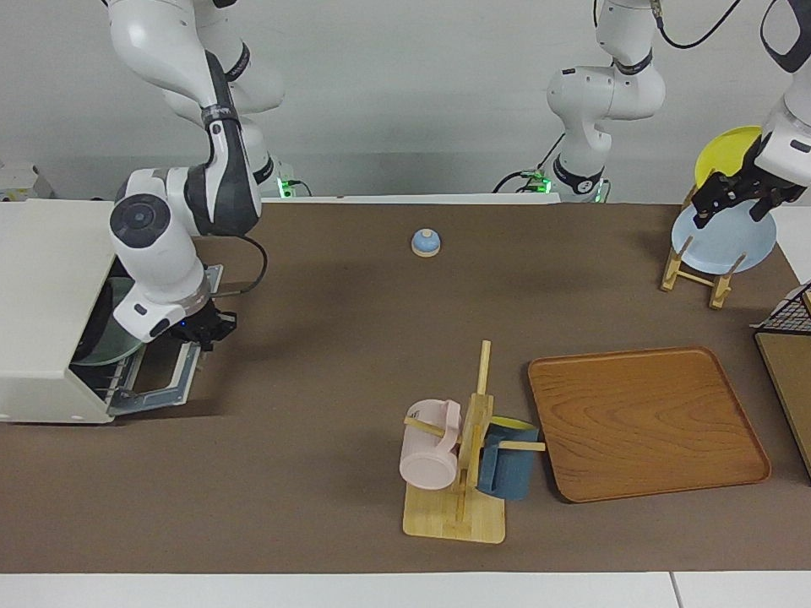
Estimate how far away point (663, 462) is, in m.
0.883
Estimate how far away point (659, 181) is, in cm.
204.5
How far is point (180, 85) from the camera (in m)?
0.709
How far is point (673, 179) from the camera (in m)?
2.026
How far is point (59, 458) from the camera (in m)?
0.875
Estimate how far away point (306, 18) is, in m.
1.488
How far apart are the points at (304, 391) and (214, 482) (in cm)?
21.0
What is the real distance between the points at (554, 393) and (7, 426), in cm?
96.0
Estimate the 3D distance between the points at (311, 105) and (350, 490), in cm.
130.4
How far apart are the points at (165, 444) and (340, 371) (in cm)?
32.4
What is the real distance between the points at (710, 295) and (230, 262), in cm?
102.7
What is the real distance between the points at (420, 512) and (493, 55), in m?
1.365
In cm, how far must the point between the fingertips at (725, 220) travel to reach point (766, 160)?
20.8
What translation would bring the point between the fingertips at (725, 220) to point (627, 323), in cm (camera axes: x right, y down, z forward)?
-4.1, 16.5, 26.1
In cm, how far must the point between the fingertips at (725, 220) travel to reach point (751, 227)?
31.2
